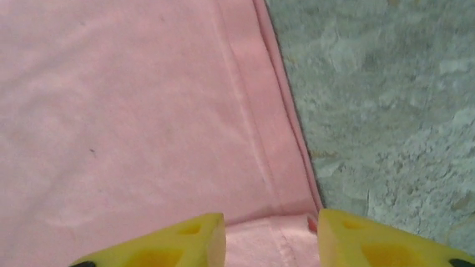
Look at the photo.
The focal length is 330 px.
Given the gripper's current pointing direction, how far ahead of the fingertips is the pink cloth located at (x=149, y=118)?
approx. 98 millimetres
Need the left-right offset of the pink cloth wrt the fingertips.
70 millimetres left
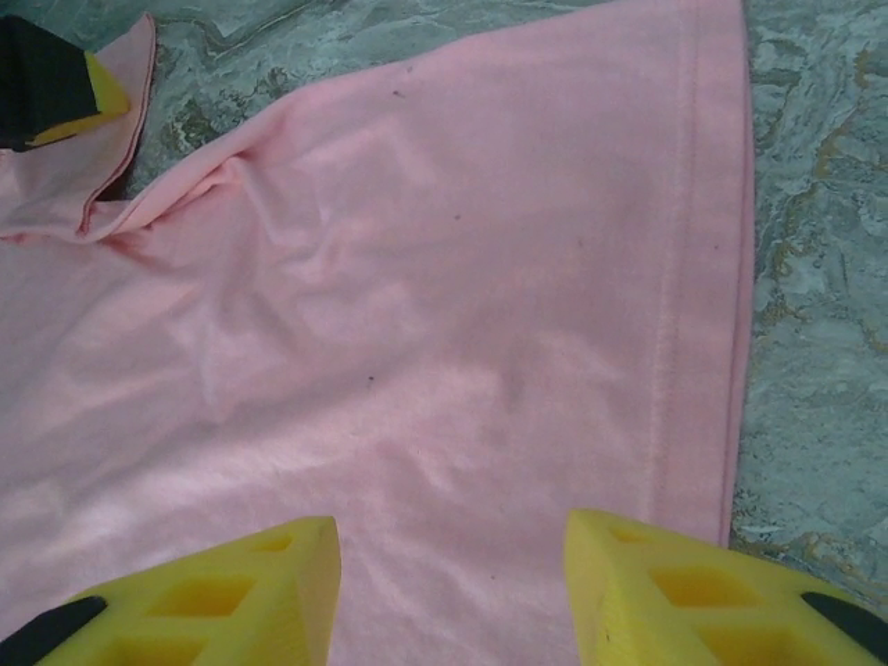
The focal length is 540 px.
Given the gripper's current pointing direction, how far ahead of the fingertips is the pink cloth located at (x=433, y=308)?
approx. 140 millimetres
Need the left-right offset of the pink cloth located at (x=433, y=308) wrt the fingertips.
6 millimetres left
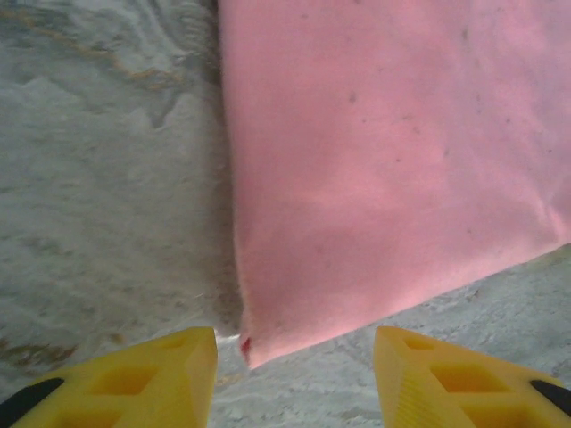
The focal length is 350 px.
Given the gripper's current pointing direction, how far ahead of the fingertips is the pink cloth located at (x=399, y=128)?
approx. 73 millimetres
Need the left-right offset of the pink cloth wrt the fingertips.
42 millimetres right
